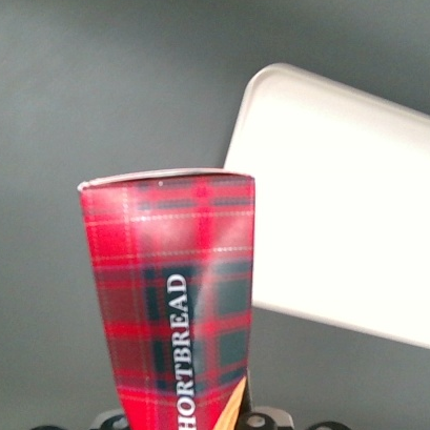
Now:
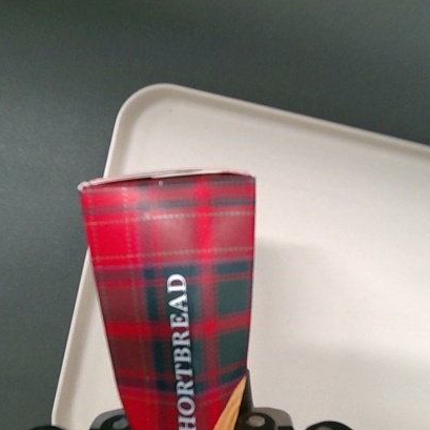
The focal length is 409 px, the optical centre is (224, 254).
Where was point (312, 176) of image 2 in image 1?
[355, 135]
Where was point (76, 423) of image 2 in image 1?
hidden
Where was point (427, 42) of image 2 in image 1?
out of view
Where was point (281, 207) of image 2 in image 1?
[334, 154]
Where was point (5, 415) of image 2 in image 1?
hidden
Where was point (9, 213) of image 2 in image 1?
[171, 144]
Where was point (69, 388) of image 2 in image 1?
hidden
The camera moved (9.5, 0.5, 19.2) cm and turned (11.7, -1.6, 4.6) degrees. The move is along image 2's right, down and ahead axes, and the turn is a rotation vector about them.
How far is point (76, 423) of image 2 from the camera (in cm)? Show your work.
Match in image 1: hidden, so can't triangulate
Depth by eye: about 27.8 cm
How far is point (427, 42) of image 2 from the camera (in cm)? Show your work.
Match in image 1: out of view, so can't triangulate
Depth by eye: about 30.9 cm
